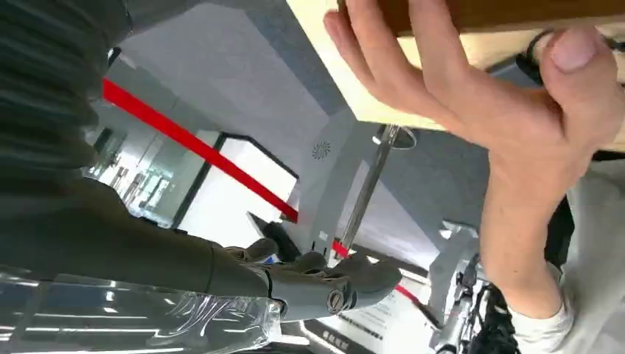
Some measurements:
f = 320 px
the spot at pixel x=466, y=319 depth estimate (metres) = 1.6
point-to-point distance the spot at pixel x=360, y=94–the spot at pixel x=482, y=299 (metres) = 1.7
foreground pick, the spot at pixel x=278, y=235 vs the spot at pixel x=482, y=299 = spot at pixel x=278, y=235
